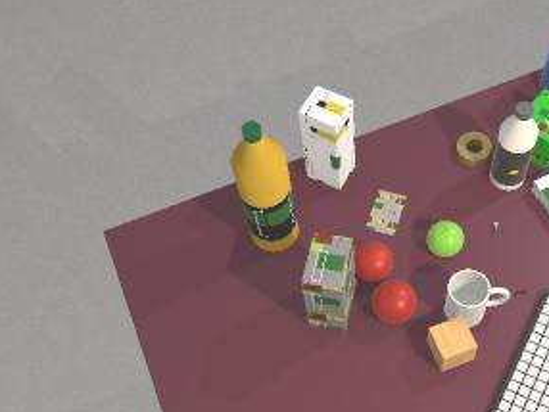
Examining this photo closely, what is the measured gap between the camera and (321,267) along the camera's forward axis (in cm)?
127.5

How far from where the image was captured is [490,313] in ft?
4.533

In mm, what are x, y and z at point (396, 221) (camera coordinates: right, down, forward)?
(224, 28, 1495)

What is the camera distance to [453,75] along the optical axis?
2694mm

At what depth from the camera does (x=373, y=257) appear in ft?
4.564

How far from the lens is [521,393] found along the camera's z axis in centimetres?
128.5

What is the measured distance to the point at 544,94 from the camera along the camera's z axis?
1.504 metres

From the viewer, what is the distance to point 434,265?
1.441m

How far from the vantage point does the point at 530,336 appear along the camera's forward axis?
4.377ft

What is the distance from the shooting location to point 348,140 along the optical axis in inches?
57.78
